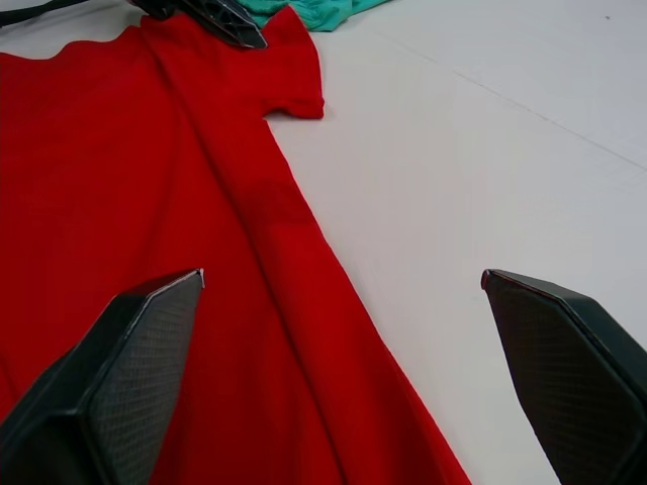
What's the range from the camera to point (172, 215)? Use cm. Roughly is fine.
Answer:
20 centimetres
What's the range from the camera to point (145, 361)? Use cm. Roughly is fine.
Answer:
7 centimetres
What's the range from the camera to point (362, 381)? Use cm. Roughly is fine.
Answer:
14 centimetres
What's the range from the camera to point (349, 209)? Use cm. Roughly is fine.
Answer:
20 centimetres
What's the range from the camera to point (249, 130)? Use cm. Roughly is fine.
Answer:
24 centimetres
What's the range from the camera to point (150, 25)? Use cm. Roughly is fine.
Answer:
33 centimetres
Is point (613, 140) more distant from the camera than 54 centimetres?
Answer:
No
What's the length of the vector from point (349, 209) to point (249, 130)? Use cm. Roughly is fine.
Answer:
9 centimetres
